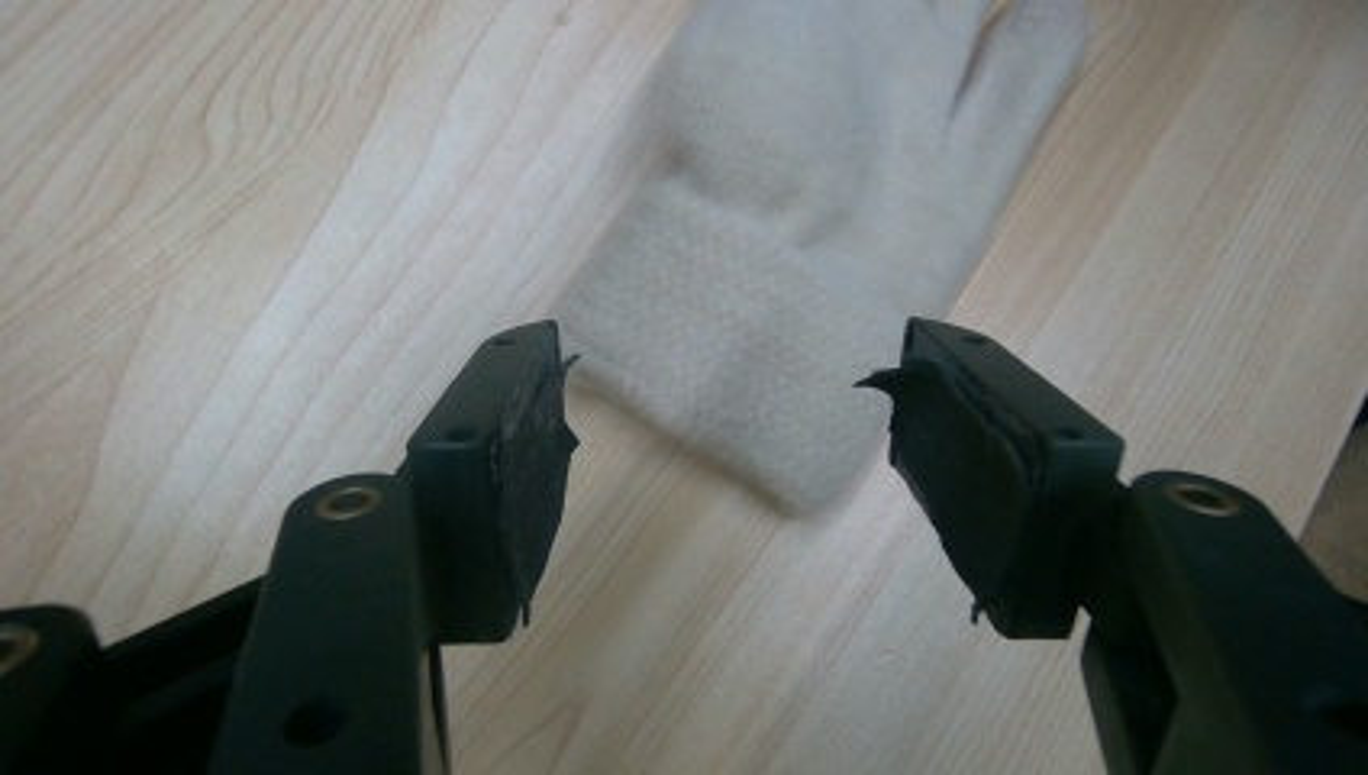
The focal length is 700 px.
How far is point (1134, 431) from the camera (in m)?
0.179
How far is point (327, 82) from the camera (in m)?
0.178
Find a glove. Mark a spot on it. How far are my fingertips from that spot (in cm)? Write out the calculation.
Where the fingertips would meet: at (715, 357), depth ≈ 10.8 cm
Glove: at (843, 117), depth ≈ 17.3 cm
Ahead = object depth − fingertip depth = 17.3 − 10.8 = 6.5 cm
Right of the fingertips ≈ 3.5 cm
Down from the fingertips ≈ -6.2 cm
Straight-line distance = √(ahead² + right² + down²) = √(6.5² + 3.5² + (-6.2)²) = 9.6 cm
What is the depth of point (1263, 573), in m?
0.061
